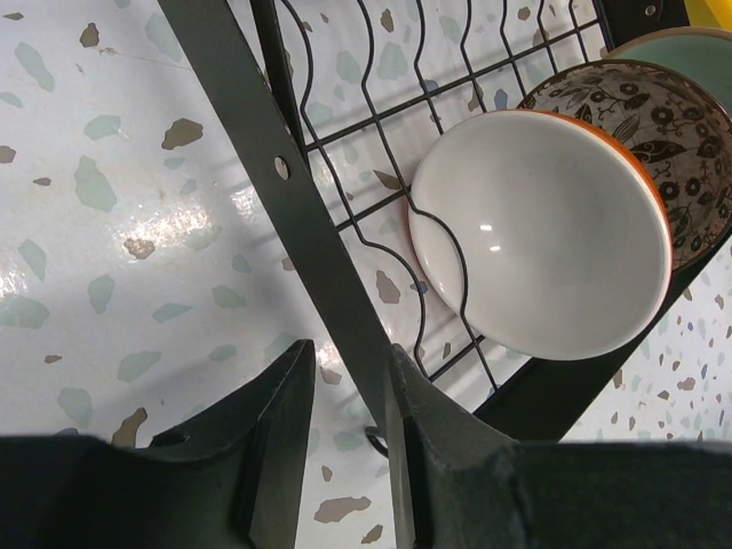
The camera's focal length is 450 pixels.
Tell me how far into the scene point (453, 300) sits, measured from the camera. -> 0.245 meters
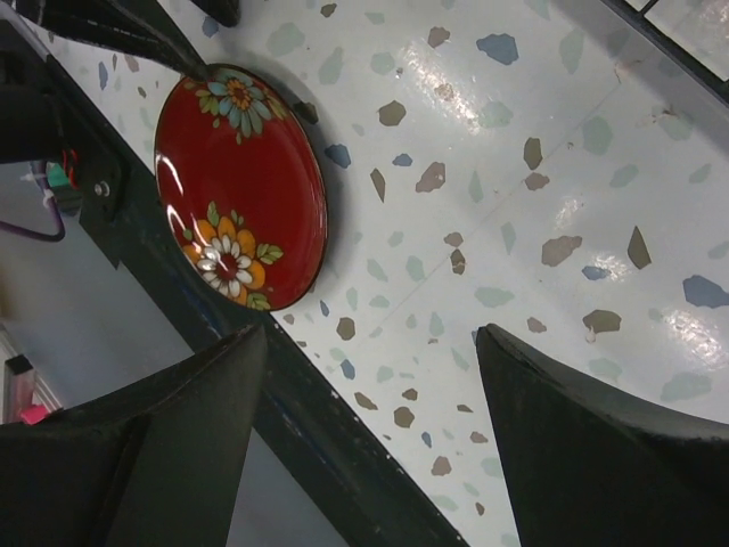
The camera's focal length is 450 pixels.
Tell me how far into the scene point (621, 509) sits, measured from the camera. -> 0.065 meters
